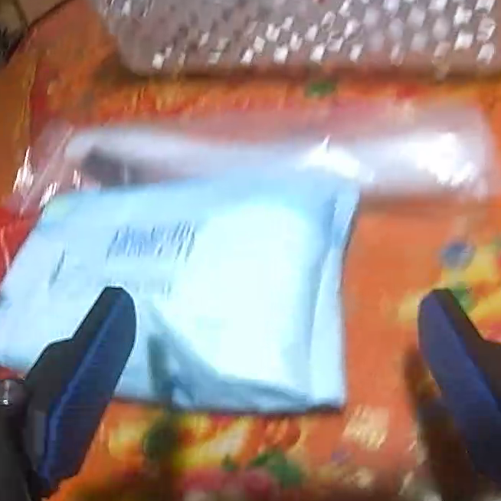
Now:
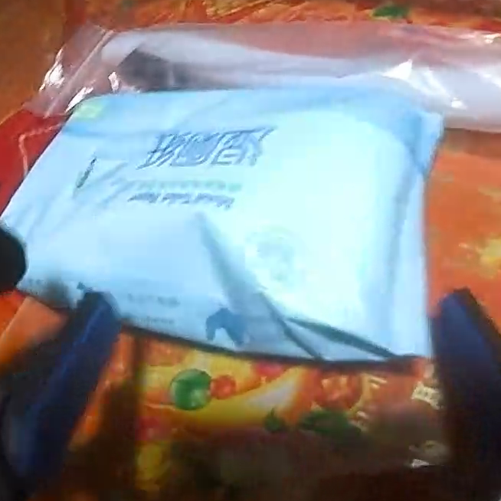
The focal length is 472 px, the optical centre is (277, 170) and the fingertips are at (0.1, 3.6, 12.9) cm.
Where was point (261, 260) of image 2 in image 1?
[202, 334]
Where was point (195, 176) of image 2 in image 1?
[145, 266]
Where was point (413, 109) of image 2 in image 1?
[328, 189]
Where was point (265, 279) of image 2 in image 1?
[205, 349]
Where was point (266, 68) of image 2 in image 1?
[206, 161]
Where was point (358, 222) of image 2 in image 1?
[276, 297]
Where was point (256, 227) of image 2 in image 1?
[197, 307]
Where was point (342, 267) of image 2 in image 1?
[266, 334]
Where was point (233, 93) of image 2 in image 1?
[177, 187]
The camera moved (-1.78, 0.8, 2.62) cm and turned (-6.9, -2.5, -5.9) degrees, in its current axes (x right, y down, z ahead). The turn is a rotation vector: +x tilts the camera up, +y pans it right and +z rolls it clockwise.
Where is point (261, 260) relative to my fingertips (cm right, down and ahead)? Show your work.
Same point in image 1: (202, 334)
Lens distortion: too large to triangulate
Depth ~ 11.3 cm
Right of the camera = (x - centre x) * depth / focal length = (261 - 277) * 11.3 / 472 = -0.4 cm
Down from the camera = (y - centre y) * depth / focal length = (260 - 170) * 11.3 / 472 = 2.2 cm
From the fingertips = (right, down, depth) - fingertips = (-0.4, 2.2, 11.3) - (0.1, 3.6, 12.9) = (-0.5, -1.4, -1.6) cm
Between the fingers? no
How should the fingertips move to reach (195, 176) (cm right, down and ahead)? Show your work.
Same point in image 1: (145, 266)
Lens distortion: too large to triangulate
Depth ~ 13.4 cm
Right of the camera = (x - centre x) * depth / focal length = (195 - 277) * 13.4 / 472 = -2.3 cm
Down from the camera = (y - centre y) * depth / focal length = (176 - 170) * 13.4 / 472 = 0.2 cm
From the fingertips = (right, down, depth) - fingertips = (-2.3, 0.2, 13.4) - (0.1, 3.6, 12.9) = (-2.4, -3.4, 0.5) cm
Between the fingers? no
